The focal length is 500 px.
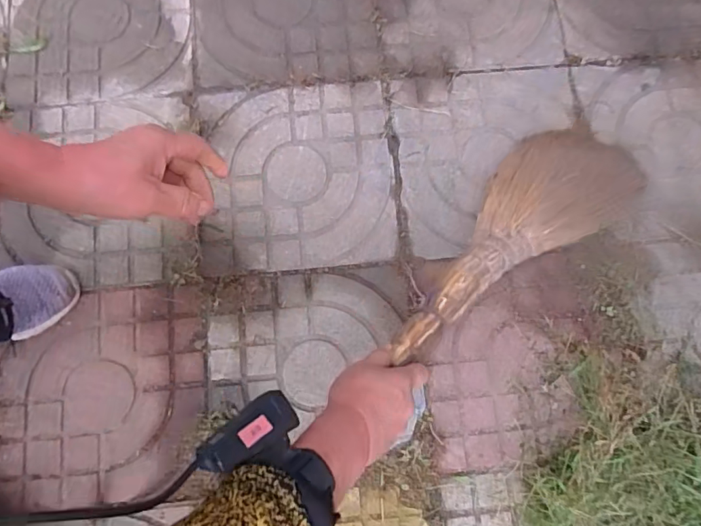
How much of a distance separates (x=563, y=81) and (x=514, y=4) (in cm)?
15.1

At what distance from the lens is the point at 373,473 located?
2.204ft

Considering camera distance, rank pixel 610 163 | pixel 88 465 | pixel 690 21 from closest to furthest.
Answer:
pixel 88 465, pixel 610 163, pixel 690 21

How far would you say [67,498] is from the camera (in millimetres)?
661

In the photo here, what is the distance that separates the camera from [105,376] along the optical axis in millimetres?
699

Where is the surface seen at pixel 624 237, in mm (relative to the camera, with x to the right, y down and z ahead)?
(407, -38, 745)

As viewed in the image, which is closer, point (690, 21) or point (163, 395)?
point (163, 395)

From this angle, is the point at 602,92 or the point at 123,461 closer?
the point at 123,461

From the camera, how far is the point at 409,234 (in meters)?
0.737

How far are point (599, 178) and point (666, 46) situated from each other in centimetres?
29.1

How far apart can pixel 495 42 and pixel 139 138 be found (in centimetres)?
63.7

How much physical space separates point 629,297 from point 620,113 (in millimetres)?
290

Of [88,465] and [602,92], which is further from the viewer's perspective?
[602,92]

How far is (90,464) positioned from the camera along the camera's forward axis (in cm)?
67.5

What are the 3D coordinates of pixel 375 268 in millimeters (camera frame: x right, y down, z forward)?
(36, 8, 734)

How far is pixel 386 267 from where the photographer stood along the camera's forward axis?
2.404 ft

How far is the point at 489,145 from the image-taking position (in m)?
0.769

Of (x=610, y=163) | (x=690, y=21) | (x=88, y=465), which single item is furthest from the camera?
(x=690, y=21)

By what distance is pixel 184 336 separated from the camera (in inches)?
28.07

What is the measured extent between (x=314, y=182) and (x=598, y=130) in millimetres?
447

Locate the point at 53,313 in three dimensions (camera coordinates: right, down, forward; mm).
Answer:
(-410, 70, 690)

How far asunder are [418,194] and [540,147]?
0.647 feet

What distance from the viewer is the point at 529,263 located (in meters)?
0.737
